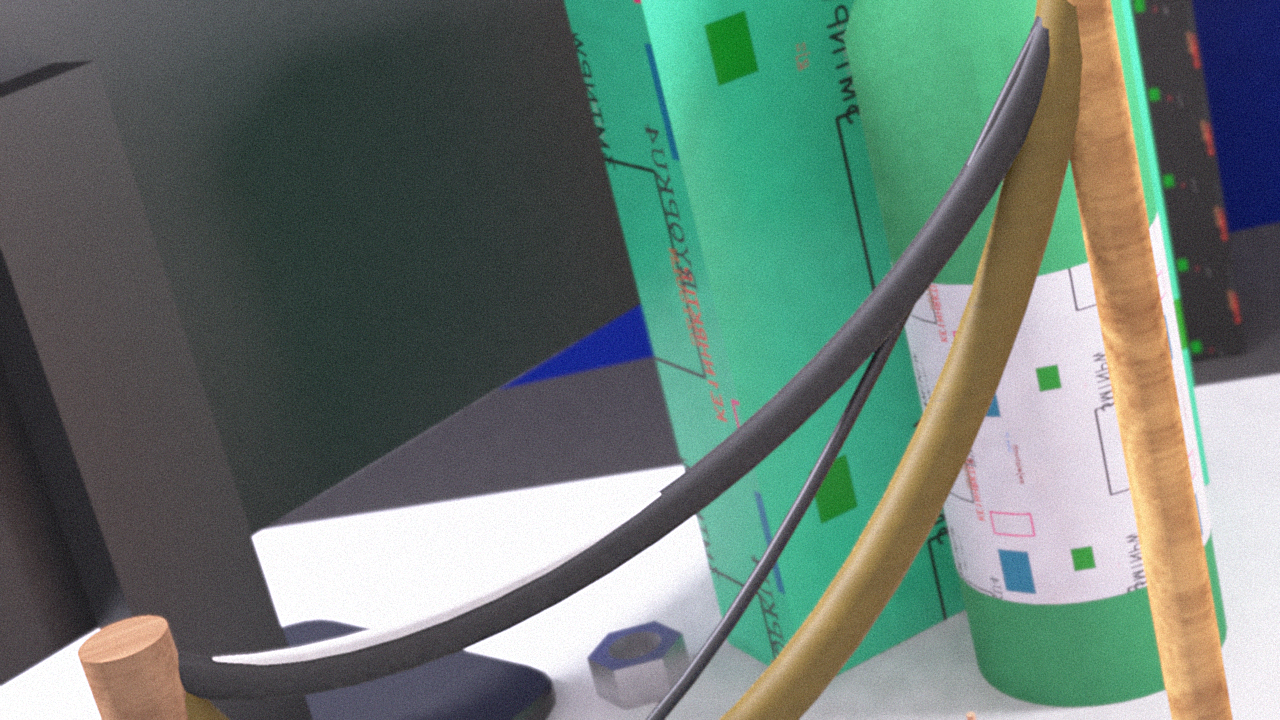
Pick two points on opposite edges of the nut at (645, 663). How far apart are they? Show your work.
True size ≈ 3.7 cm
Opposite edges: (592, 677), (687, 653)
Size in the image = sqrt((687 - 592)^2 + (677 - 653)^2) = 98 px
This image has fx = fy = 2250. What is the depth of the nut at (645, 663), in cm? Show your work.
Distance = focal length * true size / size in the image = 2250 * 3.7 / 98 = 84.9 cm
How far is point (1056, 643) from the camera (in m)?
0.753
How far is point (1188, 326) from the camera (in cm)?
271.0
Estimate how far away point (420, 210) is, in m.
0.883
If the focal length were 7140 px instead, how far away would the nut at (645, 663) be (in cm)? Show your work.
Distance = focal length * true size / size in the image = 7140 * 3.7 / 98 = 269.6 cm
